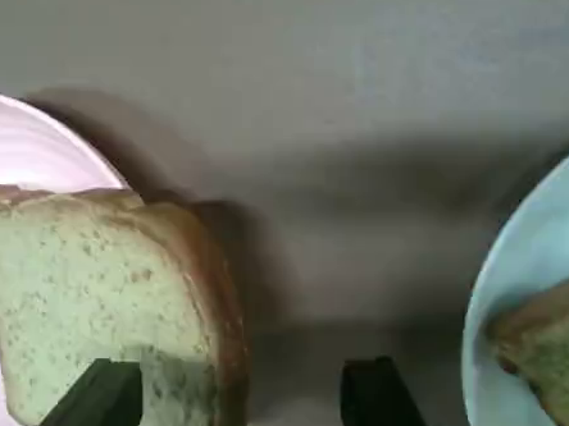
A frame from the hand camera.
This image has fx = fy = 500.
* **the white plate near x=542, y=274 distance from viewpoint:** 17 centimeters
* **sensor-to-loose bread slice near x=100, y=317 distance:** 18 centimeters
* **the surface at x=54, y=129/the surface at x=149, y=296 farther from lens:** The surface at x=54, y=129
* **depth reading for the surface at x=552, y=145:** 17 centimeters
